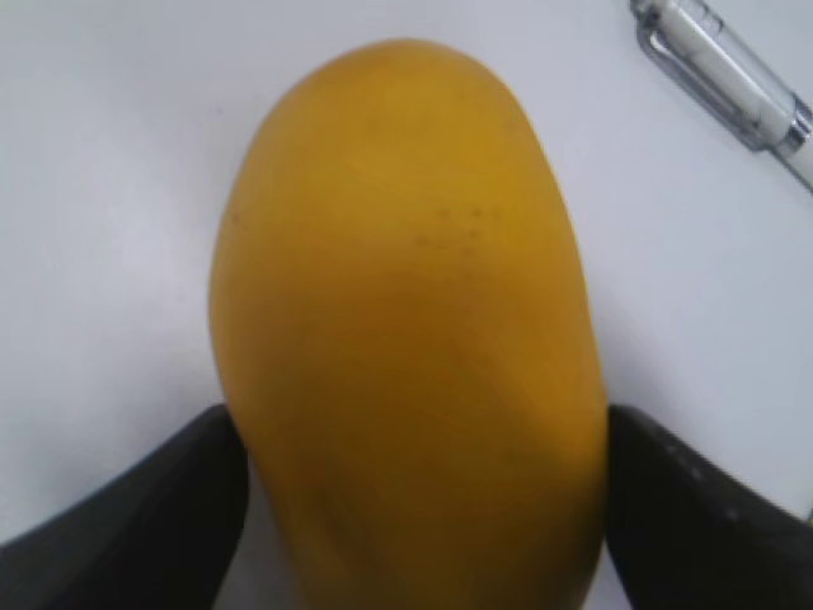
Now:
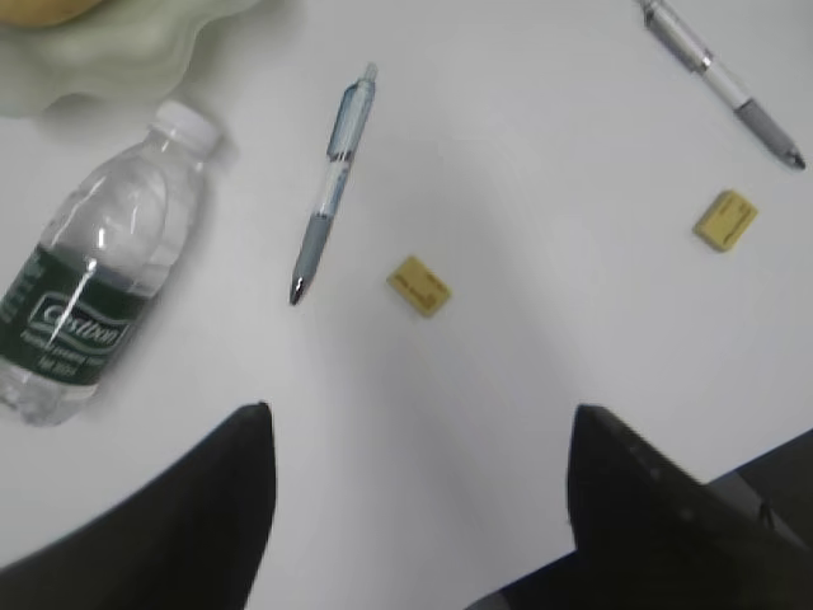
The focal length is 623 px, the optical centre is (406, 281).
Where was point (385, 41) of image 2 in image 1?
out of view
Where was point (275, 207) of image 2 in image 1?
out of view
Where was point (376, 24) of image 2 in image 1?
out of view
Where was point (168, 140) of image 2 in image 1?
out of view
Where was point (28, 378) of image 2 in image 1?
out of view
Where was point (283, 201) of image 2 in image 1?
out of view
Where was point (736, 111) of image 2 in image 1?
out of view
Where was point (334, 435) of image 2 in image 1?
out of view
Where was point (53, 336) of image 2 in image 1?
out of view
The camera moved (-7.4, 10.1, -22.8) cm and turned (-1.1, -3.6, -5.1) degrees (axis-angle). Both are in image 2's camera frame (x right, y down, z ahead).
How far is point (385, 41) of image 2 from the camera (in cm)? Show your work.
In image 1: out of view, so can't triangulate
Depth by eye ≈ 35.8 cm
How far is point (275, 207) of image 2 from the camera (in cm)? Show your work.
In image 1: out of view, so can't triangulate
Depth by eye ≈ 35.4 cm
